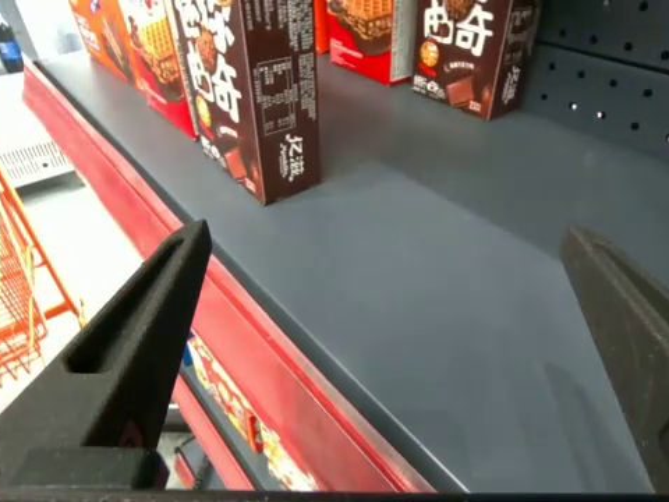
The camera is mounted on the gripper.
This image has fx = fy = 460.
estimated depth of point (x=450, y=324) - 0.197 meters
farther object (point (x=448, y=373) | the brown box at (x=254, y=96)) - The brown box at (x=254, y=96)
foreground pick, point (x=652, y=190) vs point (x=358, y=350) - Point (x=358, y=350)
sensor-to-point (x=577, y=197) distance - 0.260 meters
point (x=424, y=356) camera distance - 0.186 meters
point (x=296, y=102) z-depth - 0.245 meters
Euclidean point (x=577, y=197)–the brown box at (x=254, y=96) - 0.191 meters
